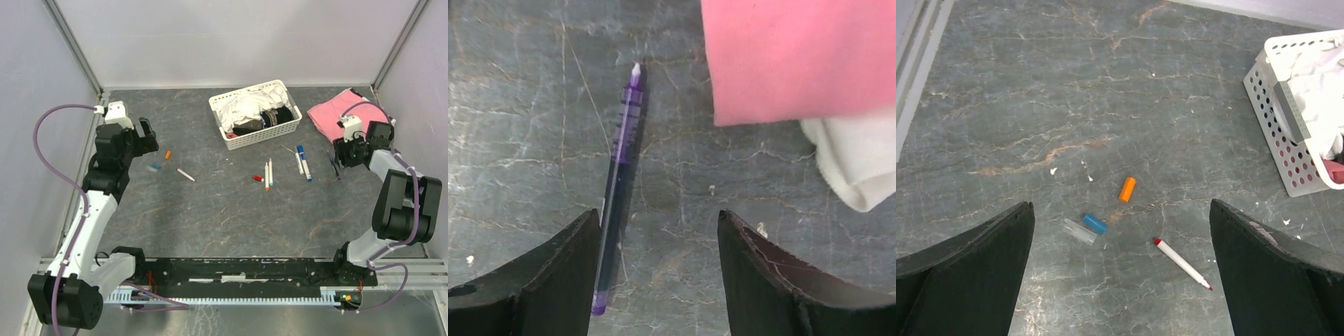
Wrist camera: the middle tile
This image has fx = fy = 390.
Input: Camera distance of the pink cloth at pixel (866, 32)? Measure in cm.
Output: 15.4 cm or so.
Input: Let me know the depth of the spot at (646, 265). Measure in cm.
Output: 19.1 cm from the camera.
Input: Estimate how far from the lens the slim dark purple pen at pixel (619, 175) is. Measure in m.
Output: The slim dark purple pen at pixel (619, 175) sits about 0.179 m away.
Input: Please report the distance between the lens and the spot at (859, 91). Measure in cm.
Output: It's 16.2 cm away.
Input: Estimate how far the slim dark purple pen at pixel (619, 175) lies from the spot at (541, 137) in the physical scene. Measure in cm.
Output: Looks like 4.0 cm.
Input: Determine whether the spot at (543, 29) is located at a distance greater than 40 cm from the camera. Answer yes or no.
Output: no
